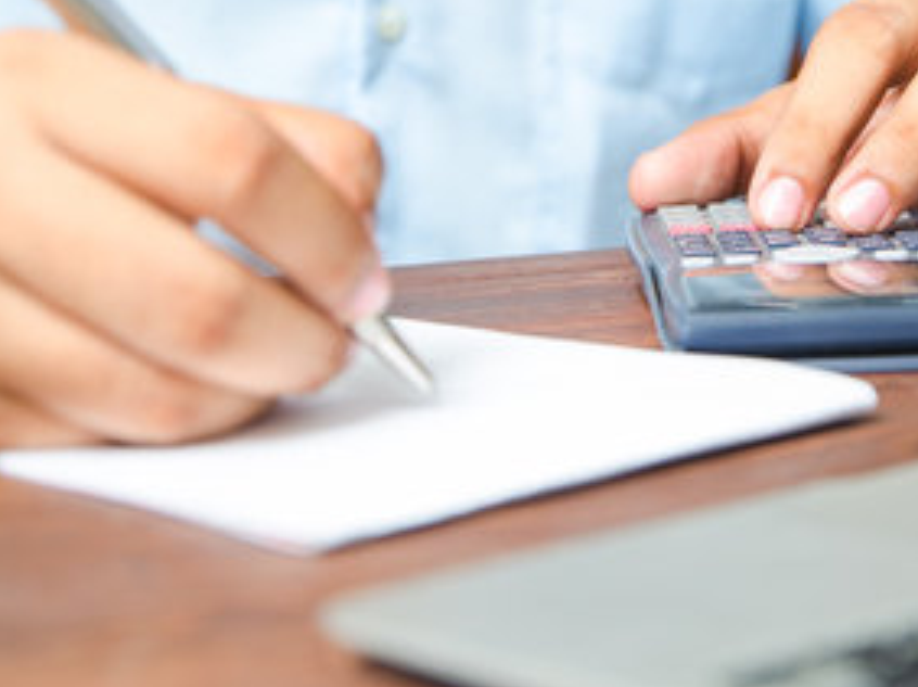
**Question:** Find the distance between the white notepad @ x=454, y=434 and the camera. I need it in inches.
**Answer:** 21.8

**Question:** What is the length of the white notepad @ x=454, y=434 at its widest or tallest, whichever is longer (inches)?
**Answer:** 7.0

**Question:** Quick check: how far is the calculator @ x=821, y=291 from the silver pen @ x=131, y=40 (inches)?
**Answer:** 6.6

